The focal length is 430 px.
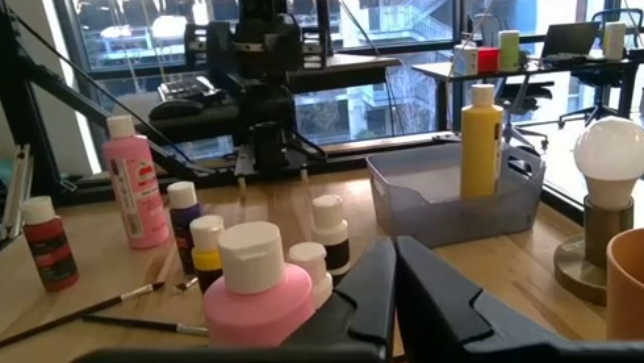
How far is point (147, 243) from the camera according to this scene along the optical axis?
1.835 ft

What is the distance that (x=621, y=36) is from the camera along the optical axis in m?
2.477

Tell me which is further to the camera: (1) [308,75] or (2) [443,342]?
(1) [308,75]

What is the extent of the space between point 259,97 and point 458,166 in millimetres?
339

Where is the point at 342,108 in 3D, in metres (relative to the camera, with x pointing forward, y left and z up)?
(3.438, -0.171, 0.585)

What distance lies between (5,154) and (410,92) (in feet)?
10.368

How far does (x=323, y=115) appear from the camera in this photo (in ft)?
11.338

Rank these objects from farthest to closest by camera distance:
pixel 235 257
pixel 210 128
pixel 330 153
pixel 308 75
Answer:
pixel 308 75, pixel 210 128, pixel 330 153, pixel 235 257

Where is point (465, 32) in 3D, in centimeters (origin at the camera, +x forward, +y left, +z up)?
(344.3, -119.5, 123.7)

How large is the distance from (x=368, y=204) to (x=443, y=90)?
85.33 inches

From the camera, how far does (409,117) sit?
3445 millimetres

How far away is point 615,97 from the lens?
3.249m

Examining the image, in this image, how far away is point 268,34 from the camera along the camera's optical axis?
0.550m

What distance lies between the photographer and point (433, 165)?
2.076 ft

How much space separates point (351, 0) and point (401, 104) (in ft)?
2.969

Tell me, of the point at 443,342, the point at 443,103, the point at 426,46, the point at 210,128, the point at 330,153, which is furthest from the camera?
the point at 426,46

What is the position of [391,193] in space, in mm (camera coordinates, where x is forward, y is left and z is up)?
(468, -77, -14)

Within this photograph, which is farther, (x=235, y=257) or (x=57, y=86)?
(x=57, y=86)

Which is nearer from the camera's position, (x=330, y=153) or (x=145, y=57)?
(x=330, y=153)

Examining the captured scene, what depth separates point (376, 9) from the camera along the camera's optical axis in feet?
11.117

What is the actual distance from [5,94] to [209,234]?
50.3cm

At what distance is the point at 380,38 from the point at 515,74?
1.355 meters

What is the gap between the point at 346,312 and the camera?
0.066 meters
